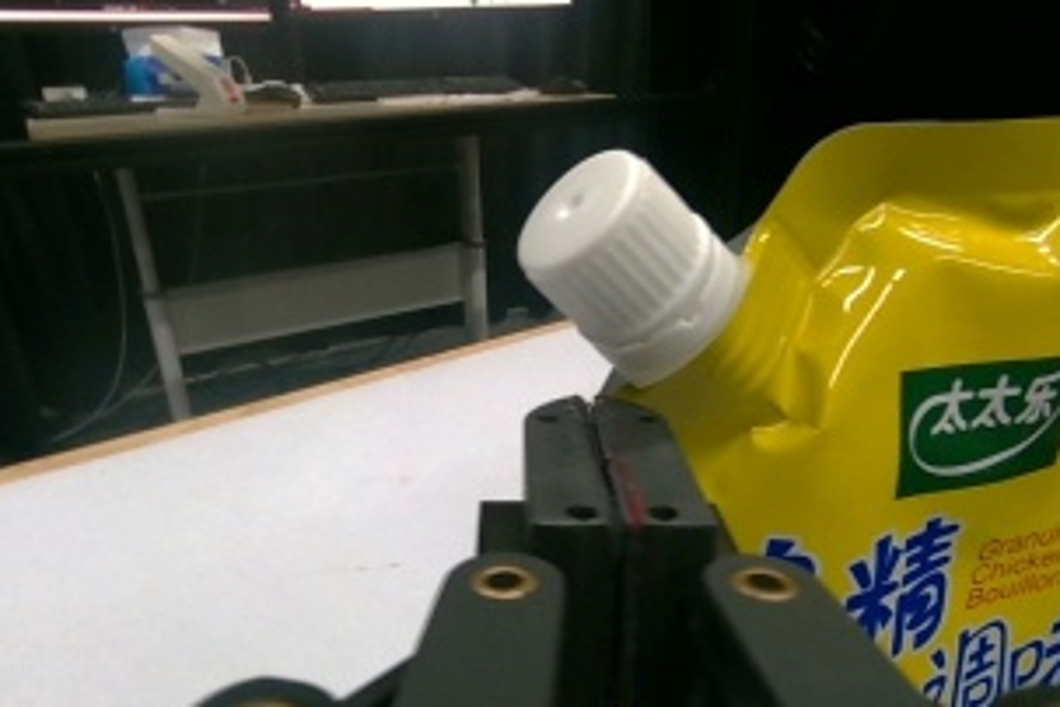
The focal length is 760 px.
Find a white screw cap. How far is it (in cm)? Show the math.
Pixel: (624, 264)
Endpoints: (574, 321), (688, 207)
Size in pixels = √((688 − 574)² + (321 − 207)²) = 161 px
True size ≈ 2.3 cm
Depth = focal length × true size / size in pixels = 760 × 2.3 / 161 = 10.9 cm
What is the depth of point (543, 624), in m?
0.07
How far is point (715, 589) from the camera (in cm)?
7.1
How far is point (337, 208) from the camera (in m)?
1.73
